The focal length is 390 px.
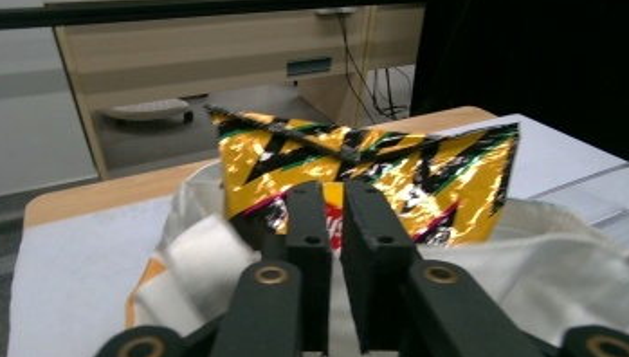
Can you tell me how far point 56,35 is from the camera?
46.10 inches

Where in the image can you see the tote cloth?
(557, 264)

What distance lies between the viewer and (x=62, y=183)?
138.2 centimetres

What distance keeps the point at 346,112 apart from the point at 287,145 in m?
1.807

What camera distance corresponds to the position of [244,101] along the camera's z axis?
7.439 feet

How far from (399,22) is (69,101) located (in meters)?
1.377

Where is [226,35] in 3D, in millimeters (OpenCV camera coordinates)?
(-329, -531, 1450)

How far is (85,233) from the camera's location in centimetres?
40.6

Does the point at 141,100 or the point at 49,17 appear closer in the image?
the point at 49,17

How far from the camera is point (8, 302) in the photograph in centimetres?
102.8

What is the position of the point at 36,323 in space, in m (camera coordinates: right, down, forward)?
(-0.233, 0.122, 0.309)

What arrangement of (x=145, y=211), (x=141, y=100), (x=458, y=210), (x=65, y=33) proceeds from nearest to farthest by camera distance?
(x=458, y=210), (x=145, y=211), (x=65, y=33), (x=141, y=100)

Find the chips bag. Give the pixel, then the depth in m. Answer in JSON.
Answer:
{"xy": [411, 168], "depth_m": 0.199}

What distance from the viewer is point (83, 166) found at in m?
1.396

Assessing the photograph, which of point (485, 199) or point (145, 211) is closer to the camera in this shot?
point (485, 199)

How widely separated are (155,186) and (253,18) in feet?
3.726

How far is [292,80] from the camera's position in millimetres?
1685

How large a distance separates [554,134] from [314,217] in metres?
0.719

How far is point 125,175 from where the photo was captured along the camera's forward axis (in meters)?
1.568
